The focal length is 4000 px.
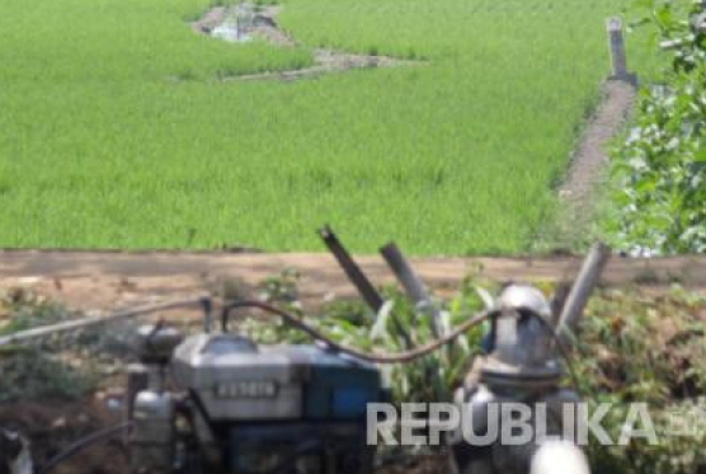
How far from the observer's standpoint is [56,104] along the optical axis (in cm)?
3535

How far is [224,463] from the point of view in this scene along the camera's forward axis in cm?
1018

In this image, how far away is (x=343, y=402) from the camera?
10.4 m

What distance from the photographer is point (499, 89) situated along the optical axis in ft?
124

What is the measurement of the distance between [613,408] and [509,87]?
85.6 ft

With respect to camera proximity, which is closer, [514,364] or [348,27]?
[514,364]

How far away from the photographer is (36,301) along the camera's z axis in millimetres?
13118

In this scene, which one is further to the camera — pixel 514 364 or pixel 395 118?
pixel 395 118

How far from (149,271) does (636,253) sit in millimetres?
5176

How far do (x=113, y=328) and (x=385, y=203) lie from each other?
10647 millimetres

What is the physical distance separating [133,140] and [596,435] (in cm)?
1815

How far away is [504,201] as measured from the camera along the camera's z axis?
23548 mm

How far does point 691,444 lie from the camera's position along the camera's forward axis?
1220cm

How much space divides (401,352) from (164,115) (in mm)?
22227

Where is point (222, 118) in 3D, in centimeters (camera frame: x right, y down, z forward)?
(-108, -98, 3315)

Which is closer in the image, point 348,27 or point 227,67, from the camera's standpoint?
point 227,67

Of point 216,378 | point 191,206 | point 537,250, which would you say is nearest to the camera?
point 216,378

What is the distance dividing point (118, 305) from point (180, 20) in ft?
148

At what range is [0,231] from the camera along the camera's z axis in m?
20.8

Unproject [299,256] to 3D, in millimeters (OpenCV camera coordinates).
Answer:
(-208, 73, 15412)

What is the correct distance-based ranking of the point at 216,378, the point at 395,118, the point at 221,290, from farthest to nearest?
the point at 395,118 > the point at 221,290 > the point at 216,378

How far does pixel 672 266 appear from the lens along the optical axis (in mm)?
15112

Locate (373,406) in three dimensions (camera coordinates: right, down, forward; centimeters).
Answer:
(6, 46, 1080)
